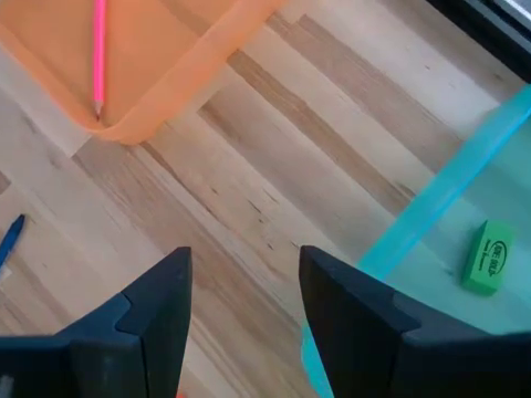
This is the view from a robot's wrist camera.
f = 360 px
Suppose a robot must pull the green eraser located at (487,257), not push it, so it lines up with the image centre. Which side of the green eraser located at (487,257) should the gripper hold, left or right? -> Left.
In a left-right mirrored copy of this photo, which side shows the green eraser located at (487,257), left or right? -> Left.
Which sideways error, left or right from the camera's view, does the gripper have when the pink pencil located at (97,55) is the reference? -> Right.
